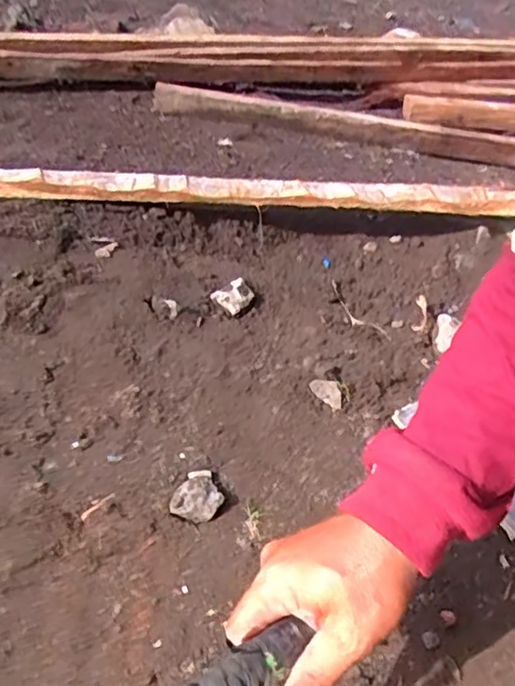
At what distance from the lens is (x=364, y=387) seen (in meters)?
0.676

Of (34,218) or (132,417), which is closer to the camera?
(132,417)

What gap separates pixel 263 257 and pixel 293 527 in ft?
1.345

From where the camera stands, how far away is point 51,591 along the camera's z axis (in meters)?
0.482

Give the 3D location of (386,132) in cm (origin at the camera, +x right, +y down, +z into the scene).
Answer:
(24.2, -39.5, 116.7)

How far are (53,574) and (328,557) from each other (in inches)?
10.53

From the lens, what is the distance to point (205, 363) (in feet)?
2.152

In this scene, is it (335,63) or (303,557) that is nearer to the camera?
(303,557)

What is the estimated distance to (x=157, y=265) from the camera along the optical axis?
2.457 ft

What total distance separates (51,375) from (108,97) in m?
0.697

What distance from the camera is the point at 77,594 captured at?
19.04 inches

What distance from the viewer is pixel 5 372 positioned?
0.619 meters

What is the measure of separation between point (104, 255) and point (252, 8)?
3.725 feet

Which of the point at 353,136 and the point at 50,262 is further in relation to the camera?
the point at 353,136

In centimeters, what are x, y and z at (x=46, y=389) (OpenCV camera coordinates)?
(-20.8, 4.6, 60.8)

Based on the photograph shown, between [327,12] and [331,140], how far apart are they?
78.9cm

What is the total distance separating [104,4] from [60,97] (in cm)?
48.0

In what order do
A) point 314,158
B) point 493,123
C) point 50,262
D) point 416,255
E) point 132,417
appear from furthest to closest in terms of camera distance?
1. point 493,123
2. point 314,158
3. point 416,255
4. point 50,262
5. point 132,417

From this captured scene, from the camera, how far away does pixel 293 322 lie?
735mm

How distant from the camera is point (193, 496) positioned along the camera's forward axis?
53.6cm

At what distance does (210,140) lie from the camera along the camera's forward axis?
104.6 centimetres

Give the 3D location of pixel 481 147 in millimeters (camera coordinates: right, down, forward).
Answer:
(431, -375, 1190)

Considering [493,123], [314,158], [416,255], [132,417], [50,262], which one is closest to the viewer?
[132,417]
